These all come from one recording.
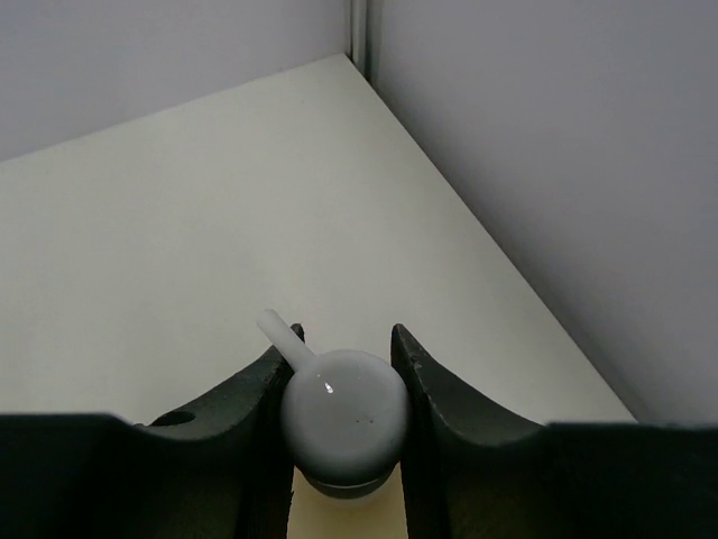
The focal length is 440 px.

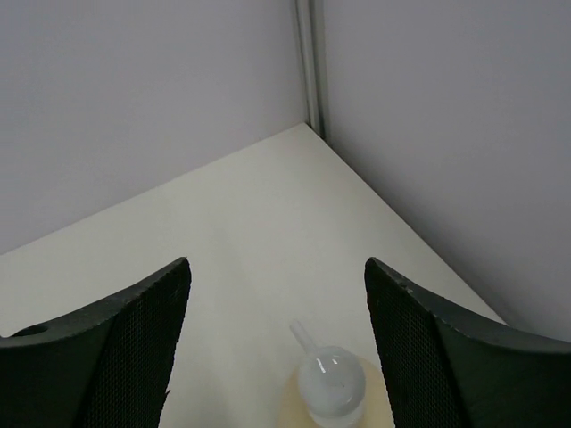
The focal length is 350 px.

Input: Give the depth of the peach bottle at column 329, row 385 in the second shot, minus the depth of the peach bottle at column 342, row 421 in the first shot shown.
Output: 2.3 inches
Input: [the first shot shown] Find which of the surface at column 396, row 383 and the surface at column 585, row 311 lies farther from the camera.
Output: The surface at column 585, row 311
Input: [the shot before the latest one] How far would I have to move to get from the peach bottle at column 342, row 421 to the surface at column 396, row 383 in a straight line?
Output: 0.6 inches
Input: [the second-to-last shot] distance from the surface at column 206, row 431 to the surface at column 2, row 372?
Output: 14.2 inches
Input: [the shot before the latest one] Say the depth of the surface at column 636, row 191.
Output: 10.6 inches
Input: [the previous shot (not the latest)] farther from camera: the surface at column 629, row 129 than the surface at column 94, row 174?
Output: No
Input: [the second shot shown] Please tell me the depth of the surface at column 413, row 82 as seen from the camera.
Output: 13.5 inches
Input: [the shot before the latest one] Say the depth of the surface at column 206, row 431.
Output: 2.6 inches
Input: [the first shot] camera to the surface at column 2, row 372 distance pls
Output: 12.8 inches
